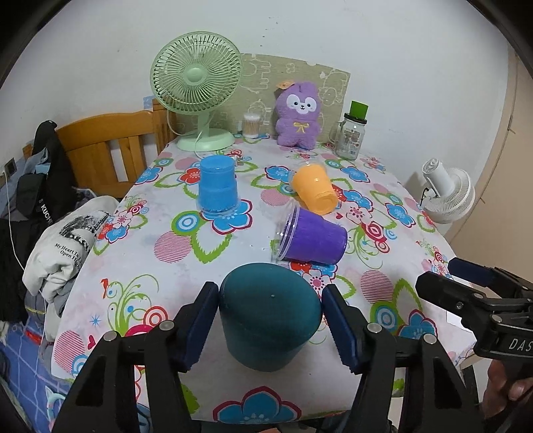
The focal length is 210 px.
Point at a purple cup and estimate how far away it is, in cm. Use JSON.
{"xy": [306, 238], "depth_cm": 22.9}
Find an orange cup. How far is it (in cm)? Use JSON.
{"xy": [311, 182], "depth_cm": 32.8}
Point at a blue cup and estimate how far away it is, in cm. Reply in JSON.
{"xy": [217, 187], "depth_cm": 29.4}
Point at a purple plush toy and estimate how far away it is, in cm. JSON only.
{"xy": [298, 104], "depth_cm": 51.6}
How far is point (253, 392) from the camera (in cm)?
14.9
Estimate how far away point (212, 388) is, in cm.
14.6
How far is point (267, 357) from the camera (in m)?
0.115
